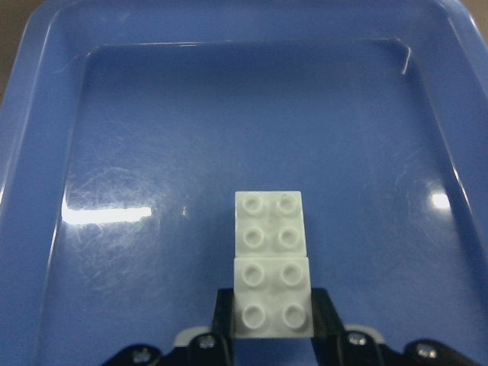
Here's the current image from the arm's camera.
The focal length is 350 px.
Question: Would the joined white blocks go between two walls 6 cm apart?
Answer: Yes

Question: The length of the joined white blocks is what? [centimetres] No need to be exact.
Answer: 6 cm

